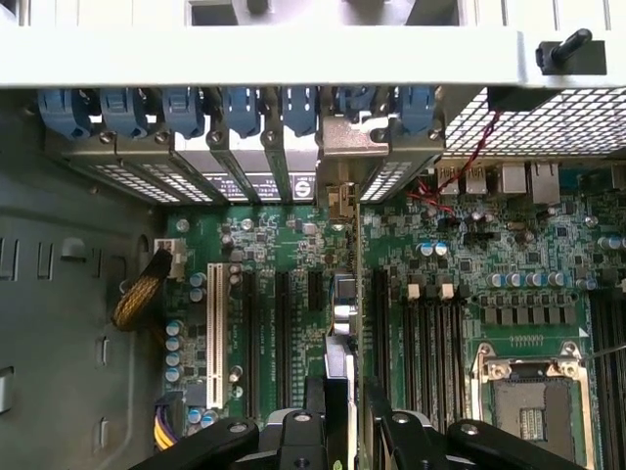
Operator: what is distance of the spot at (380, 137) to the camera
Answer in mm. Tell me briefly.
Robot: About 145 mm from the camera.
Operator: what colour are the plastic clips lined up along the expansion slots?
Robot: the clips are blue.
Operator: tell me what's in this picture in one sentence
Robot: a black gripper is reaching into an open computer case, over a green motherboard with slots, a cpu socket and a row of plastic clips.
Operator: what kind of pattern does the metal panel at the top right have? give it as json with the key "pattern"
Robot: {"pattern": "mesh of small holes"}
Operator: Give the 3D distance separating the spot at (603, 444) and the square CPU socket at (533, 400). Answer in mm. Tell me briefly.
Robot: Straight line: 52 mm.
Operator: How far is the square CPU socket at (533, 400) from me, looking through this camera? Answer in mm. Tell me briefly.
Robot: Roughly 241 mm from the viewpoint.
